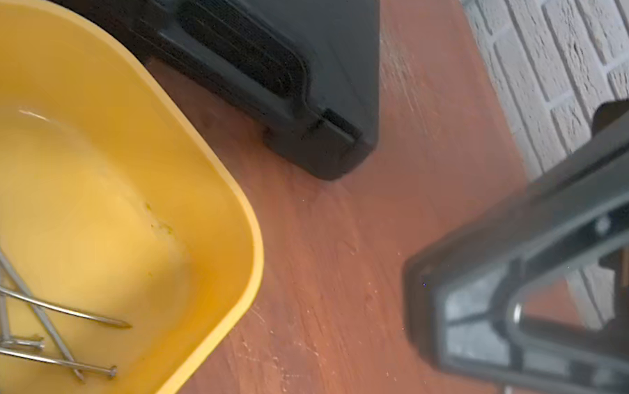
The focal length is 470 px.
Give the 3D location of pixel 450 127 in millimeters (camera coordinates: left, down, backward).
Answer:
(-178, -81, -603)

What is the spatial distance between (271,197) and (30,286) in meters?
0.164

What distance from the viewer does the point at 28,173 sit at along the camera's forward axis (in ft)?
0.878

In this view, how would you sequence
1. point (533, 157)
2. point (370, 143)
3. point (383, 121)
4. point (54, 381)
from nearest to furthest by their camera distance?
1. point (54, 381)
2. point (370, 143)
3. point (383, 121)
4. point (533, 157)

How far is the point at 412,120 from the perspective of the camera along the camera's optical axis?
0.550m

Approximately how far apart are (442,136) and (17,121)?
437 millimetres

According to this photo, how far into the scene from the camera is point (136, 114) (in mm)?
281

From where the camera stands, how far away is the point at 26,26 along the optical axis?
23.4 centimetres

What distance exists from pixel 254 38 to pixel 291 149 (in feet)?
0.254

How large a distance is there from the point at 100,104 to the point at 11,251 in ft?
0.275

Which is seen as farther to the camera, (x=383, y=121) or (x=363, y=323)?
(x=383, y=121)

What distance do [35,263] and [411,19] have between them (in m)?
0.550

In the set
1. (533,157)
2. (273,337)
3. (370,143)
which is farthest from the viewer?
(533,157)

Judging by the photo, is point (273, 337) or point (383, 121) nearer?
point (273, 337)

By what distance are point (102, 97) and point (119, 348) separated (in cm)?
12.4

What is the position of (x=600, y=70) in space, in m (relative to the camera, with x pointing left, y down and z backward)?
(-0.427, -0.175, -0.672)

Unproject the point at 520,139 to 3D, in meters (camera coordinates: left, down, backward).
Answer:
(-0.346, -0.089, -0.758)

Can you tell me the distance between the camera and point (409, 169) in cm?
50.5

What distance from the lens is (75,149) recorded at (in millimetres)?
287

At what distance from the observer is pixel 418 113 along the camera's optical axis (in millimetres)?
565

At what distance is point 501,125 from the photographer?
0.714m

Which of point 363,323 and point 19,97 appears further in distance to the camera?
point 363,323

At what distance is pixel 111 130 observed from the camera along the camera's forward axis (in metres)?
0.291
